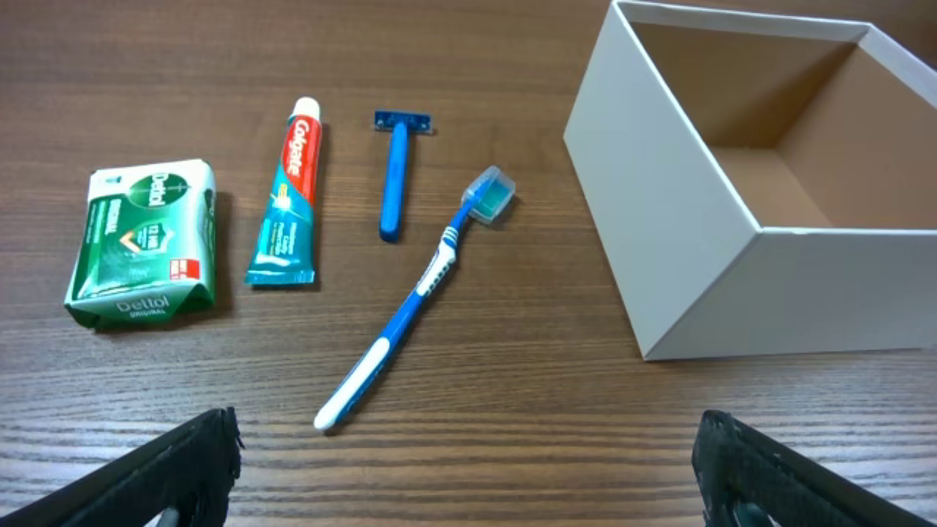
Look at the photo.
Q1. If the blue-and-white toothbrush at (417, 299) were nudged slightly to the right from the camera's view, would the blue-and-white toothbrush at (417, 299) and the green soap pack at (144, 240) end up further apart or closer together?
A) closer together
B) further apart
A1. B) further apart

Q2. The toothpaste tube at (286, 191) should sit in the middle of the final image. Adding canvas is not allowed, only trimming: which side, left or right?
A) right
B) left
A2. A) right

Q3. Would shifting the blue razor at (396, 167) to the right, in the camera's view, reduce its clearance from the green soap pack at (144, 240)?
A) no
B) yes
A3. A) no

Q4. Sweeping upward from the bottom border of the picture, would the blue-and-white toothbrush at (417, 299) be reached after the blue razor at (396, 167)?
A) yes
B) no
A4. B) no

